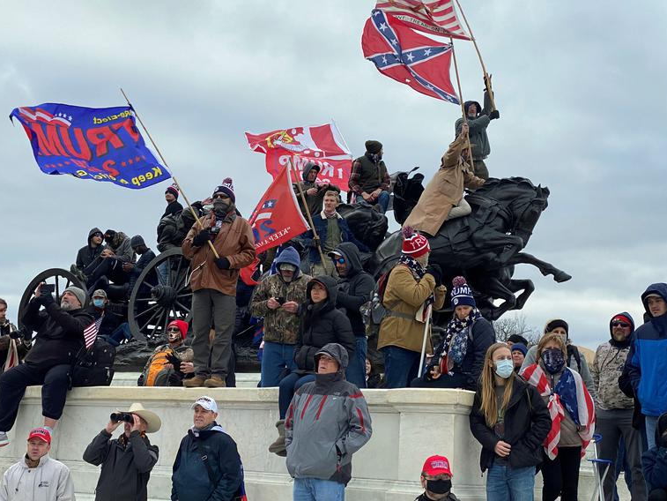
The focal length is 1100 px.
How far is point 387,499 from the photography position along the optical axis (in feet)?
30.0

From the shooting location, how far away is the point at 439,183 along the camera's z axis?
1391 centimetres

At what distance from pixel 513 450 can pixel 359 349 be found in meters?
2.75

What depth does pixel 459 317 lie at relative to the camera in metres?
9.48

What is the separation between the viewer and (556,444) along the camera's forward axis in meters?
8.67

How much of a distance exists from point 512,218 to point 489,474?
701 centimetres

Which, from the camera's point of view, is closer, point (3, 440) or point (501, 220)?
point (3, 440)

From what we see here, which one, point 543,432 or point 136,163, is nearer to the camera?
point 543,432

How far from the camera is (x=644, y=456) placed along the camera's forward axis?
8209 mm

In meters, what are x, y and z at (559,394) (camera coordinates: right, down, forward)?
(1.86, 1.19, 9.11)

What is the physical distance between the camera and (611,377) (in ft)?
32.8

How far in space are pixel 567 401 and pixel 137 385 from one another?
6.01 metres

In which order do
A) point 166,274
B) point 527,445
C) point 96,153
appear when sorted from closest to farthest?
1. point 527,445
2. point 96,153
3. point 166,274

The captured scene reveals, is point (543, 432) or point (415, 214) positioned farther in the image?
point (415, 214)

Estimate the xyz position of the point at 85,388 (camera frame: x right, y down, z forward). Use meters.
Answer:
(-2.56, 1.42, 11.33)

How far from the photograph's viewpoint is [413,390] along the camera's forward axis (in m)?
9.13

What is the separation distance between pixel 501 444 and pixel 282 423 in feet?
6.60

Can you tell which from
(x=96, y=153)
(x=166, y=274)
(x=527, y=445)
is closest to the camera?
(x=527, y=445)

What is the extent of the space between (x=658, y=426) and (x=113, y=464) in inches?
161

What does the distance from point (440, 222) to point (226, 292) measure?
3.87m

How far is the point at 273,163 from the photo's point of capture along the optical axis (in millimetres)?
19796

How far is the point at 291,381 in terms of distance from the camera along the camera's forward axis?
9573 mm

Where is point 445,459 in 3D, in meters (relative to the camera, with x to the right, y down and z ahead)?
(0.77, 1.43, 7.56)
